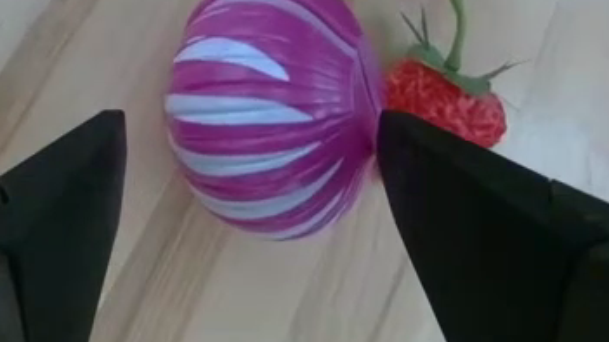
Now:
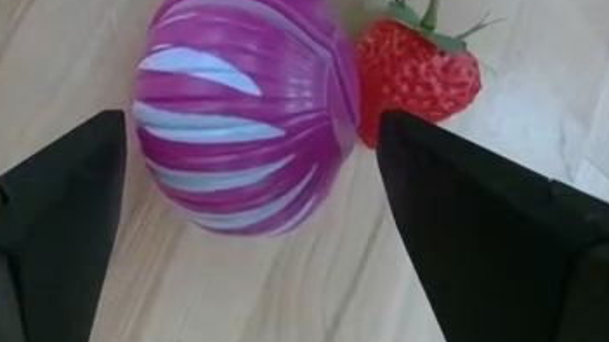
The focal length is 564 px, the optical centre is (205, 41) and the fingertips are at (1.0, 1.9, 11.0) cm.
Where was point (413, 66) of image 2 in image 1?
[439, 108]
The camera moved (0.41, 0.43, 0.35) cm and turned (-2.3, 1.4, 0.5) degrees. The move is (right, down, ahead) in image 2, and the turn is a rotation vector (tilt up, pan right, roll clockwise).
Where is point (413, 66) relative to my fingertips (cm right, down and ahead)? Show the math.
Same point in image 1: (439, 108)
Lens distortion: small
With the camera's turn undone = (439, 108) rotated by (2.3, -1.4, -0.5) degrees = (423, 83)
Parallax in y = 83 - 66 = 17 px
Pixels from centre = 83 - 41 = 42 px
Depth = (focal length * move down - pixels from centre * move ahead) / parallax = (564 * 0.43 - 42 * 0.35) / 17 = (242.52 - 14.7) / 17 = 227.82 / 17 = 13.4 cm
Right of the camera = (x - centre x) * depth / focal length = (413 - 205) * 13.4 / 564 = 4.9 cm
Down from the camera = (y - centre y) * depth / focal length = (66 - 41) * 13.4 / 564 = 0.6 cm
Offset = (right, down, depth) - fingertips = (4.9, 0.6, 13.4) - (1.0, 1.9, 11.0) = (3.9, -1.3, 2.4) cm
Between the fingers? no
